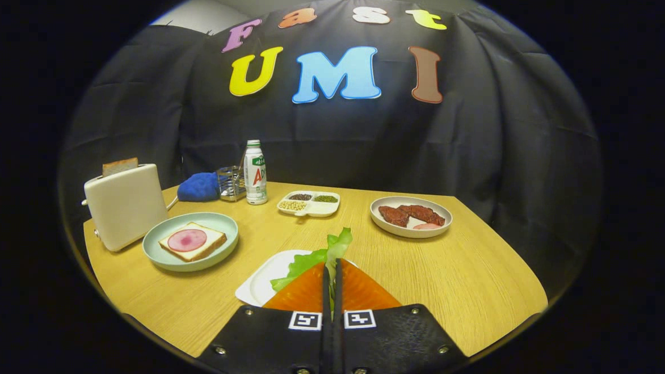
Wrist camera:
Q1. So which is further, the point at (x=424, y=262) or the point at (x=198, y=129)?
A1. The farther one is the point at (x=198, y=129).

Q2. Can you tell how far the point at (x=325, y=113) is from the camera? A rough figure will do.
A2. 26 inches or so.

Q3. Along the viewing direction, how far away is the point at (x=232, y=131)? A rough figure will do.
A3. 31 inches from the camera.

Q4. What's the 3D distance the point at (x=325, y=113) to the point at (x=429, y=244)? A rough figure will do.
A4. About 24 inches, straight-line.

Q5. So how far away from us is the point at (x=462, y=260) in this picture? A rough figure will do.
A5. Roughly 9 inches.

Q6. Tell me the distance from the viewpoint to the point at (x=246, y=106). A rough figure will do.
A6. 30 inches.

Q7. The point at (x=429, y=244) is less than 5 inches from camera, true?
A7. no

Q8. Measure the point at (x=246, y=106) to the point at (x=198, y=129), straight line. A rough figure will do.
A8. Estimated: 16 inches.

